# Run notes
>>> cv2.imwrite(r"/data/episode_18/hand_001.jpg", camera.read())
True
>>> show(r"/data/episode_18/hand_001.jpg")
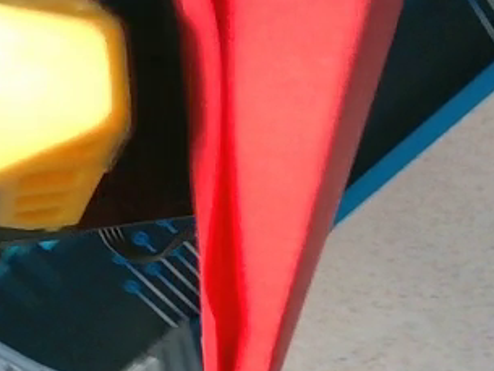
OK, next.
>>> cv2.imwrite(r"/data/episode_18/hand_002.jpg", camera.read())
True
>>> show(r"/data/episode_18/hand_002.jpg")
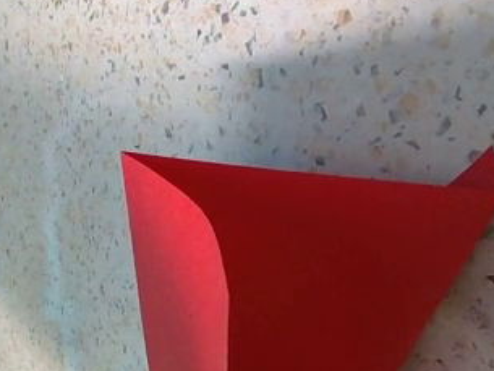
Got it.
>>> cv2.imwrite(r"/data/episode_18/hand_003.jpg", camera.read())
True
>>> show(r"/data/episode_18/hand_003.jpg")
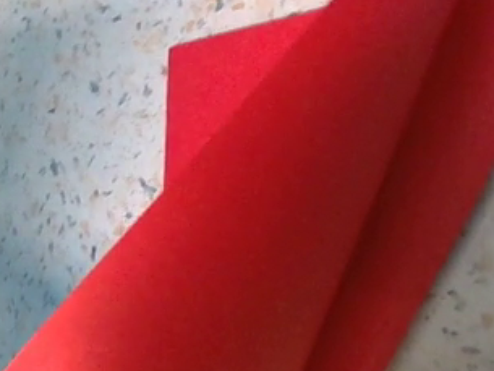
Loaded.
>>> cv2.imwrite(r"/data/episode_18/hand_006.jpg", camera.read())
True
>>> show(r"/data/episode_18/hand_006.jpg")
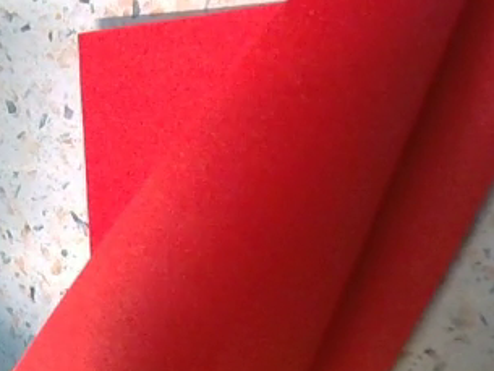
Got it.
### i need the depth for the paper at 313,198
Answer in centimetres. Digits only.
7.6

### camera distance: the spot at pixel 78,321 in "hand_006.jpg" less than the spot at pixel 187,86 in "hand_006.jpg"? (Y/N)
Y

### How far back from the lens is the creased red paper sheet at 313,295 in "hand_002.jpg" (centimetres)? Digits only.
10.2

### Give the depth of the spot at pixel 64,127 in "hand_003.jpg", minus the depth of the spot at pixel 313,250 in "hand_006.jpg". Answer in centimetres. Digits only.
9.5

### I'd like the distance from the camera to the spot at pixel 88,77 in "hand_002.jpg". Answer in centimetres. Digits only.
23.2

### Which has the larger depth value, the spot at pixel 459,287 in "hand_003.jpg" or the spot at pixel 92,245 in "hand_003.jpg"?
spot at pixel 92,245 in "hand_003.jpg"

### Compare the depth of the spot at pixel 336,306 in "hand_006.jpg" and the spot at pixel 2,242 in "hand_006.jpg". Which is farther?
spot at pixel 2,242 in "hand_006.jpg"

